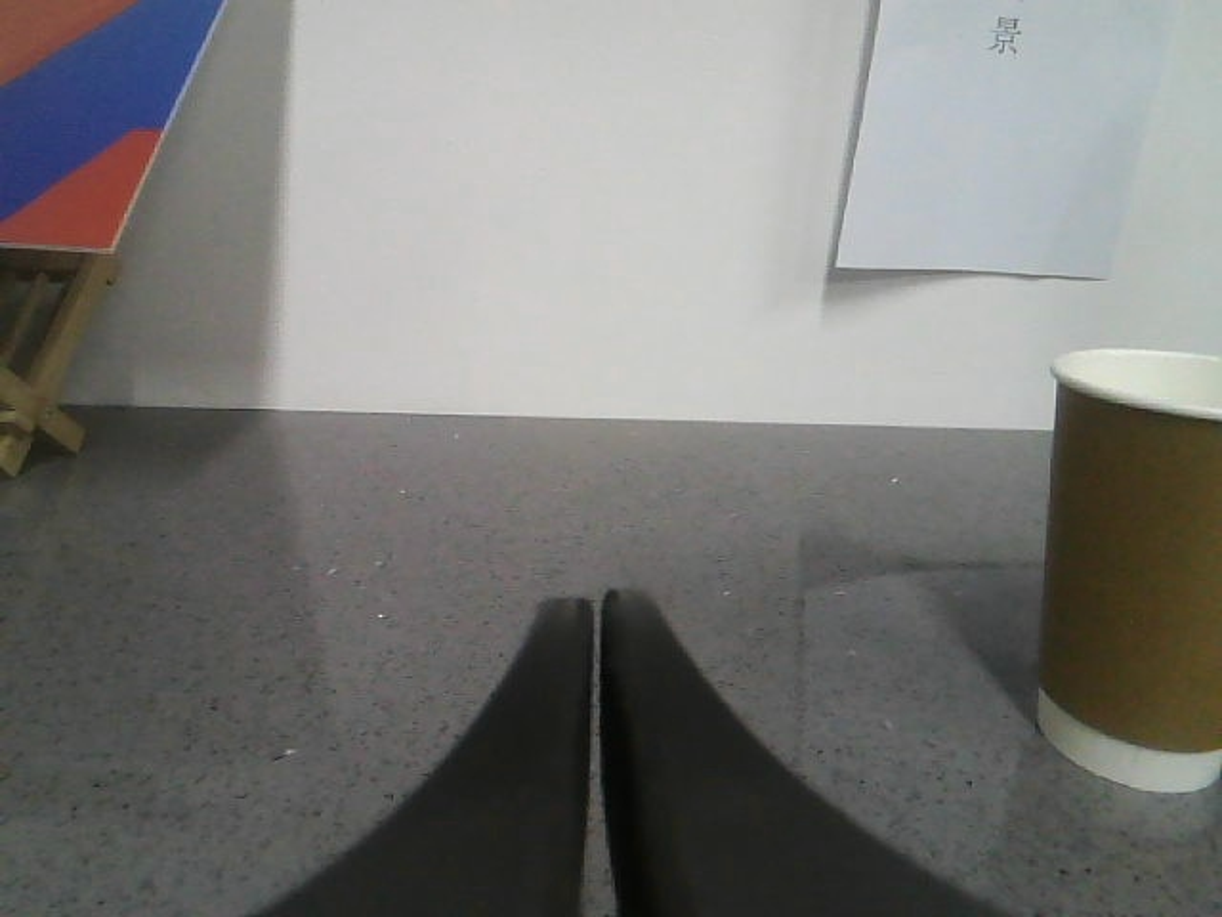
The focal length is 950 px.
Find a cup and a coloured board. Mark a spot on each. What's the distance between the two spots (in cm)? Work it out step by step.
Cup: at (1137, 566), depth ≈ 29.6 cm
Coloured board: at (58, 230), depth ≈ 42.2 cm
Offset in the image plane ≈ 42.4 cm
Depth offset = 42.2 - 29.6 = 12.6 cm
Distance = √(offset in the image plane² + depth offset²) = √(42.4² + 12.6²) = 44.2 cm
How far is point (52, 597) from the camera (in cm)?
40.9
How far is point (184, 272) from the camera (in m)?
0.674
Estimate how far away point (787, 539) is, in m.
0.501
